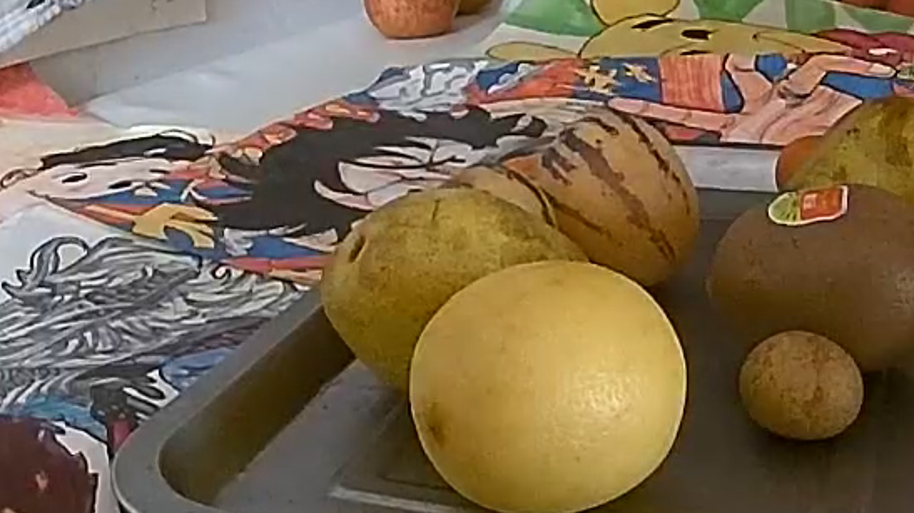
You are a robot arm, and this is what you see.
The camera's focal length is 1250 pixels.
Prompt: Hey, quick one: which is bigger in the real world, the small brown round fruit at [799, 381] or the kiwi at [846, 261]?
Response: the kiwi

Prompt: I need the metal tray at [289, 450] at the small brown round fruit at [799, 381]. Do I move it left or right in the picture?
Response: right

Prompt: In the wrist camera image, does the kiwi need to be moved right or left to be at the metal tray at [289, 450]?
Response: left

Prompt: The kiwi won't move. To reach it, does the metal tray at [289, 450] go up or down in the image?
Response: up

